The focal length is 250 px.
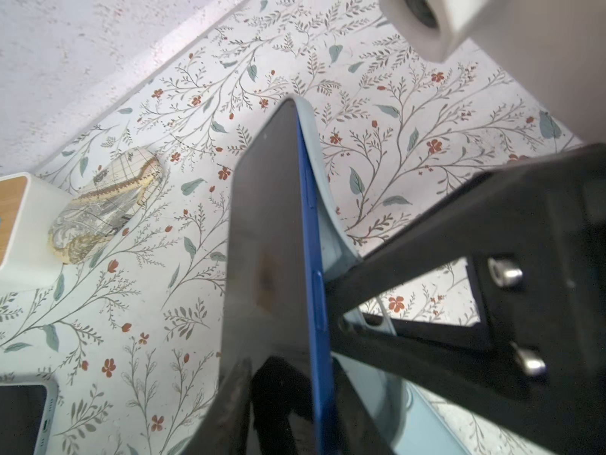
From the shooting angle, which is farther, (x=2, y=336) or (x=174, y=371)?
(x=2, y=336)

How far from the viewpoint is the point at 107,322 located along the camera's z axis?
27.5 centimetres

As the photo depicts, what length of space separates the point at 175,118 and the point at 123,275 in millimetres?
211

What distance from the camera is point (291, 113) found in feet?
0.378

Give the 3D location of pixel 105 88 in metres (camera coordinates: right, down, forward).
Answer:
(-0.318, -0.209, 0.392)

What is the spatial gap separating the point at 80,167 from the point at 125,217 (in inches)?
5.72

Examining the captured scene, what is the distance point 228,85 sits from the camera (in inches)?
14.09

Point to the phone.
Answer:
(267, 236)

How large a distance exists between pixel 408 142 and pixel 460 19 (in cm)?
23.2

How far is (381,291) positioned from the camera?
82mm

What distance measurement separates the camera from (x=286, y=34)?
1.220 ft

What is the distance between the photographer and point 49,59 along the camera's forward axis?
335 millimetres

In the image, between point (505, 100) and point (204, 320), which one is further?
point (505, 100)

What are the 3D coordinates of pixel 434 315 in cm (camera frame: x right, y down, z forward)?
(11.3, 7.1, 22.7)

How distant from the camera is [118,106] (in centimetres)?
38.4

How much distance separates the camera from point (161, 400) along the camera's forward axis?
24.0 centimetres

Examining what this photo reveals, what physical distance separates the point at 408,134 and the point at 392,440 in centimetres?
26.6
